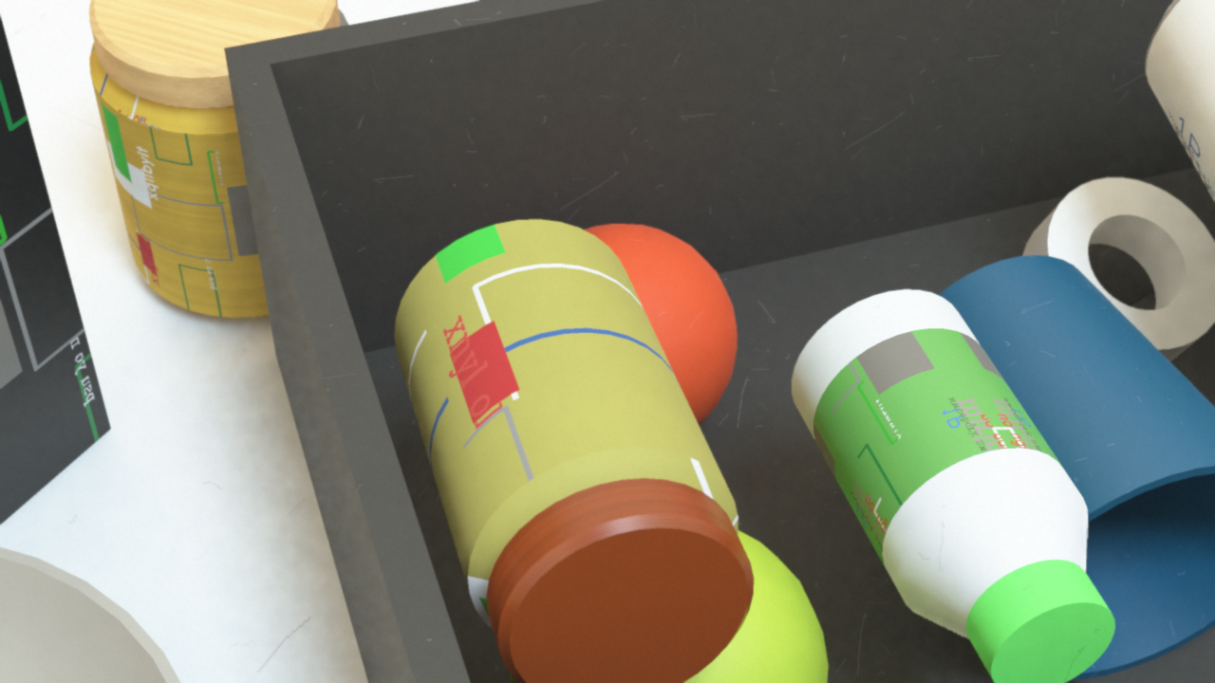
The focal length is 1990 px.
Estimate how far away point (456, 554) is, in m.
0.563
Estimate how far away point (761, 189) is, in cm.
62.1
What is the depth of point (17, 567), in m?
0.504
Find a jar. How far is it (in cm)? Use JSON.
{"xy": [570, 461], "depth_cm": 40.9}
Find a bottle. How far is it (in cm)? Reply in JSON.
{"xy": [954, 485], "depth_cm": 44.8}
